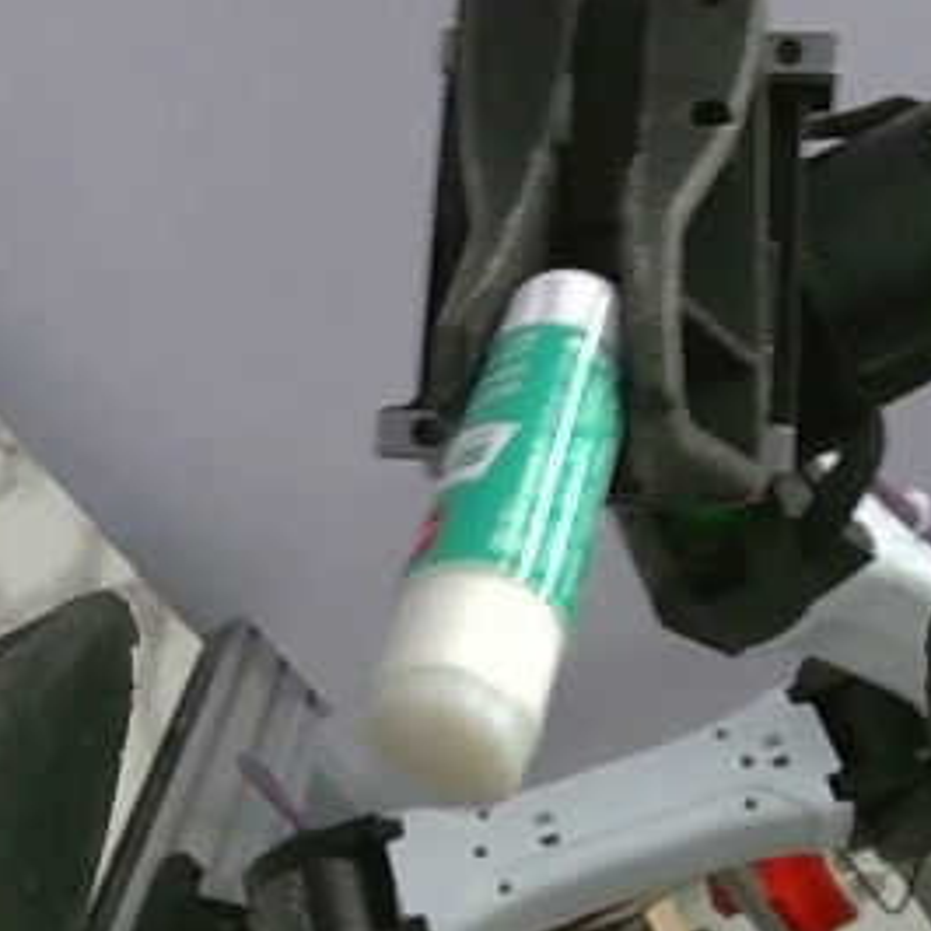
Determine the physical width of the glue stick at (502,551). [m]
I'd estimate 0.018 m.
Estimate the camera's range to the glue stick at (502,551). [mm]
The camera is 142 mm from the glue stick at (502,551).
